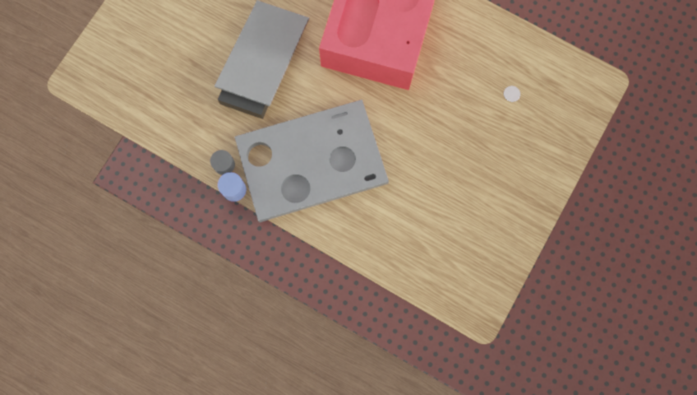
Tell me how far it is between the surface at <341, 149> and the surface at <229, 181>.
14.6 centimetres.

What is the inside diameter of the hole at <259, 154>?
3.2 centimetres.

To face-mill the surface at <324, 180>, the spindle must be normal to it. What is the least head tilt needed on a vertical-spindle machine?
0°.

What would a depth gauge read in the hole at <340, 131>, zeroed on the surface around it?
0.6 centimetres.

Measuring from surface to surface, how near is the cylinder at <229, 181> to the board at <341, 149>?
0.5 centimetres.

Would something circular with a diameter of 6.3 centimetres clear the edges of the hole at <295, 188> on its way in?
No.

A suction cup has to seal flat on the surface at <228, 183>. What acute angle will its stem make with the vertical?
0°.

